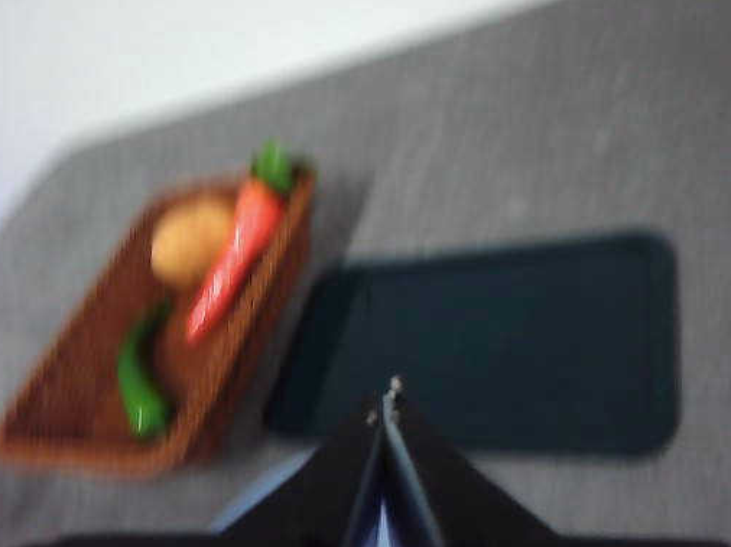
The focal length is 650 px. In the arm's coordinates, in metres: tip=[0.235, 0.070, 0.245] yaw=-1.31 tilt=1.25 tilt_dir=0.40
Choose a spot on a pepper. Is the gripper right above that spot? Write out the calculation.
Pepper: at (139, 380)
Where the gripper would land: below the image
Error right in the image ~ -0.280 m
Error up in the image ~ 0.252 m
Image right, in the arm's axes = (cos(yaw), sin(yaw)) = (cos(-1.31), sin(-1.31)) = (0.258, -0.966)
Image up, in the arm's axes = (-sin(yaw), cos(yaw)) = (0.966, 0.258)
Move = error right * image right + error up * image up = -0.280 * (0.258, -0.966) + 0.252 * (0.966, 0.258) = (0.171, 0.335) m
New position = tip + move = (0.235, 0.070) + (0.171, 0.335) = (0.406, 0.405) m
Length of the move = sqrt(0.171**2 + 0.335**2) = 0.376 m
Lined up (within 0.02 m)? 0.376 >= 0.02, so no
